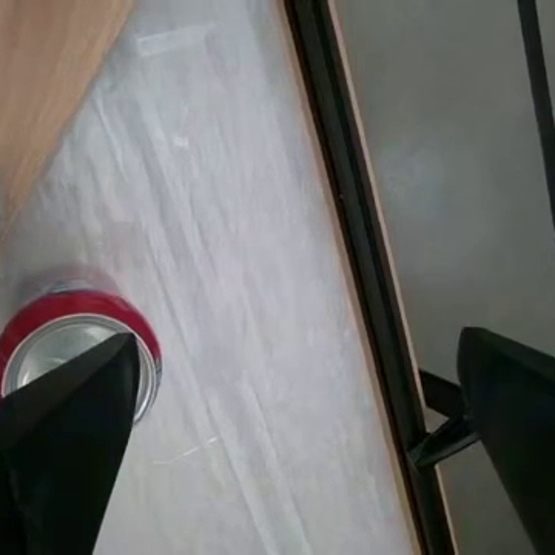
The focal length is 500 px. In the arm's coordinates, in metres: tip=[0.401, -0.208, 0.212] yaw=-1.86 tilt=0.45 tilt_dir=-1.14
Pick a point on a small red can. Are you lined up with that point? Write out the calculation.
Small red can: at (74, 315)
Spot straight below the gripper: (148, 283)
Offset right in the picture ≈ -0.045 m
Offset up in the picture ≈ -0.001 m
Picture right, in the arm's axes = (cos(yaw), sin(yaw)) = (cos(-1.86), sin(-1.86)) = (-0.285, -0.958)
Picture up, in the arm's axes = (-sin(yaw), cos(yaw)) = (0.958, -0.285)
Move = offset right × picture right + offset up × picture up = -0.045 × (-0.285, -0.958) + (-0.001) × (0.958, -0.285) = (0.012, 0.043) m
Goal = tip + move = (0.401, -0.208) + (0.012, 0.043) = (0.413, -0.165) m
Distance to move = √(0.012² + 0.043²) = 0.045 m
Lined up (within 0.02 m)? 0.045 ≥ 0.02, so no
